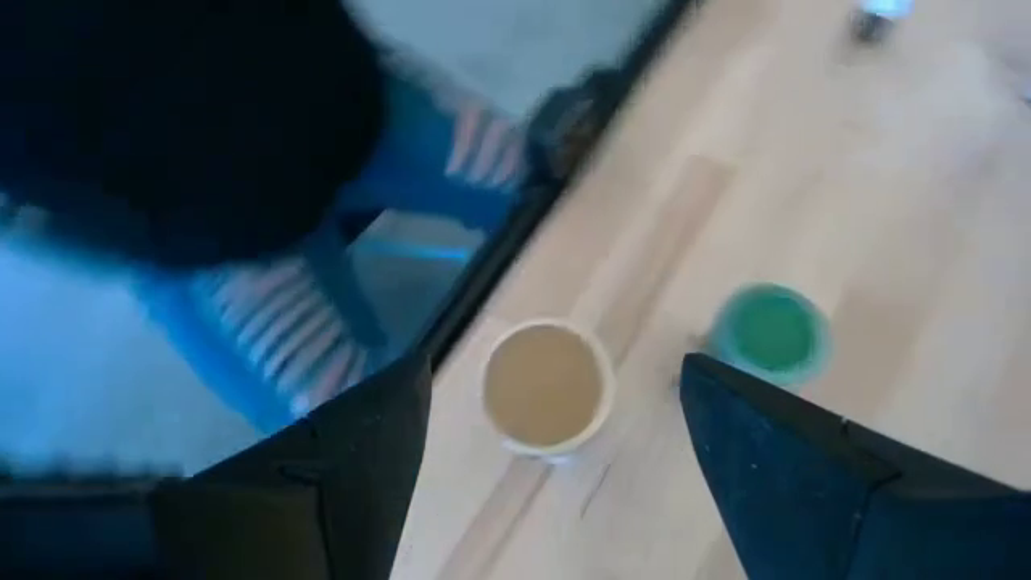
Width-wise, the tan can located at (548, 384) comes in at 58 mm.
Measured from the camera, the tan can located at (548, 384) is 225 mm away.
